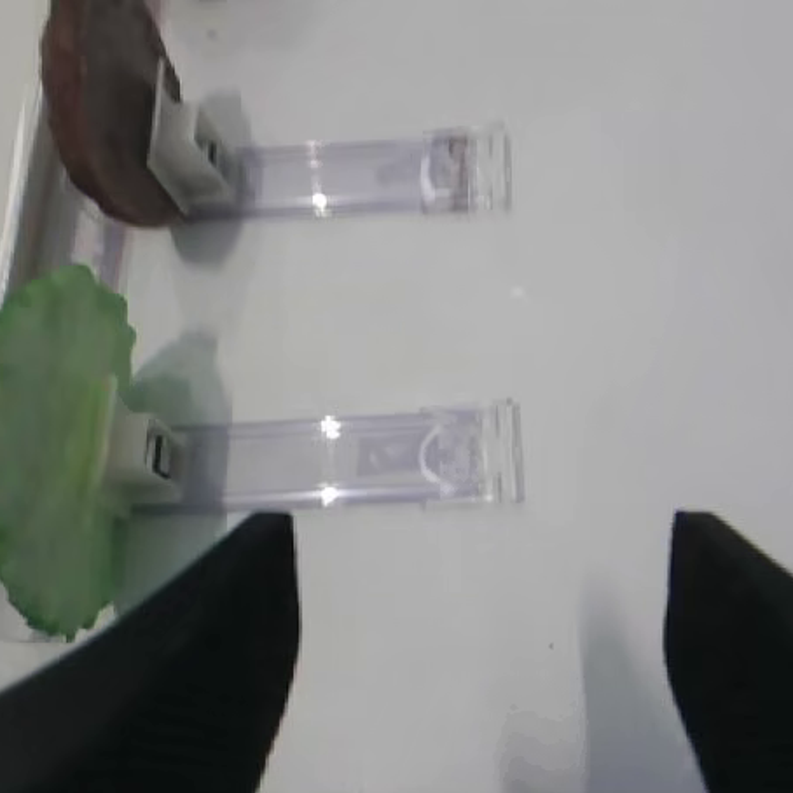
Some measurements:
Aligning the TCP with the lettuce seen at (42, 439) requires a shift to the left.
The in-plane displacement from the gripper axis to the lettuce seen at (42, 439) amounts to 131 millimeters to the left and 40 millimeters down.
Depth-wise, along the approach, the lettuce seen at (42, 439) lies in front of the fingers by 130 millimeters.
